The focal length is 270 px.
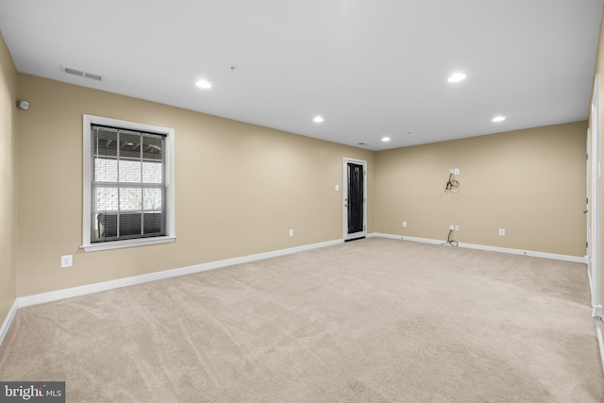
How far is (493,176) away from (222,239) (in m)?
5.43

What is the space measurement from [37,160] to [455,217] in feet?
23.2

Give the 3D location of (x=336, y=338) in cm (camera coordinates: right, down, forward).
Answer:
(28, 110, 221)

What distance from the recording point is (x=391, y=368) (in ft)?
5.97

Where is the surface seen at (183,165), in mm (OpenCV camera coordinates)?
(-1723, -522, 3984)

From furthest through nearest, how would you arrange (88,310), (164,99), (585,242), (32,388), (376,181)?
(376,181) → (585,242) → (164,99) → (88,310) → (32,388)

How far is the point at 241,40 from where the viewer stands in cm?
229

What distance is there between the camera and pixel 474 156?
5844 mm

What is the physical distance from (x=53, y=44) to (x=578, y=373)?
185 inches

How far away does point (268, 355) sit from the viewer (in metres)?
1.97

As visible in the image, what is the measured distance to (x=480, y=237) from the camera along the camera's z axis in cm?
577

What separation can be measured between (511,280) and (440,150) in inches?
139

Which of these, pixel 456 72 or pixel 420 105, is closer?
pixel 456 72

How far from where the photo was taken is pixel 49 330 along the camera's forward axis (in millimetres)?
2346

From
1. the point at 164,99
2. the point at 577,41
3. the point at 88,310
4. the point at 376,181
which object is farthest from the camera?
the point at 376,181

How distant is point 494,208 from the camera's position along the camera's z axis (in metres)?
5.58

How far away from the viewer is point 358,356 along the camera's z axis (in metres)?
1.96

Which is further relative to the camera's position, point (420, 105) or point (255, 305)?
point (420, 105)

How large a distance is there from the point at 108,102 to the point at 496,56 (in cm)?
427

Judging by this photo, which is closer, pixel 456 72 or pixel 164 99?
pixel 456 72

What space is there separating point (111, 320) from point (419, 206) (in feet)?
20.8

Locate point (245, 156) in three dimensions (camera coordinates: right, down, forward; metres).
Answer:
(-0.97, -0.79, 4.75)

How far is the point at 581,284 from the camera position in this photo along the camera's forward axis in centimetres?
353
